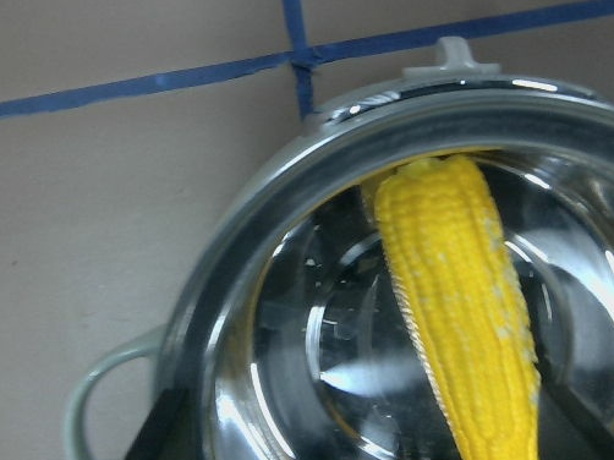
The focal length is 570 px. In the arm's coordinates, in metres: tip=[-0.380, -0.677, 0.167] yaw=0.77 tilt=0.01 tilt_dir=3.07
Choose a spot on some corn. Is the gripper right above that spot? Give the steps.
Corn: at (461, 301)
Where the gripper would land: (344, 293)
Gap right in the image ≈ 0.048 m
Gap up in the image ≈ 0.005 m
Image right, in the arm's axes = (cos(yaw), sin(yaw)) = (cos(0.77), sin(0.77)) = (0.718, 0.696)
Image up, in the arm's axes = (-sin(yaw), cos(yaw)) = (-0.696, 0.718)
Move = gap right × image right + gap up × image up = 0.048 × (0.718, 0.696) + 0.005 × (-0.696, 0.718) = (0.031, 0.037) m
Target = tip + move = (-0.380, -0.677) + (0.031, 0.037) = (-0.349, -0.640) m
Length of the move = √(0.031² + 0.037²) = 0.048 m
Lined up (within 0.02 m)? 0.048 ≥ 0.02, so no
